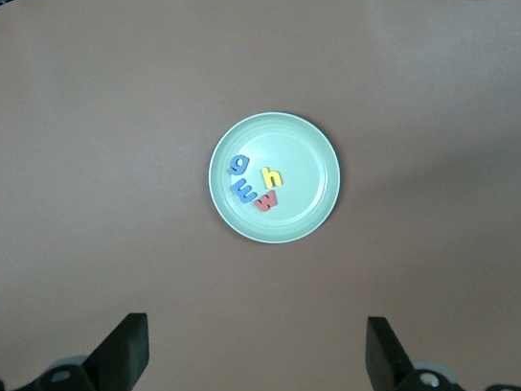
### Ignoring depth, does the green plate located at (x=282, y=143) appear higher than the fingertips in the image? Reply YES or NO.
YES

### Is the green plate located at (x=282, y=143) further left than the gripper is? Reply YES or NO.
NO

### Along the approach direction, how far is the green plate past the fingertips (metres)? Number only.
0.424

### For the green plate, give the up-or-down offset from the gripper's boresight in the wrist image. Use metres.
up: 0.106

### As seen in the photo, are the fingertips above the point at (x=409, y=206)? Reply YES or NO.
NO

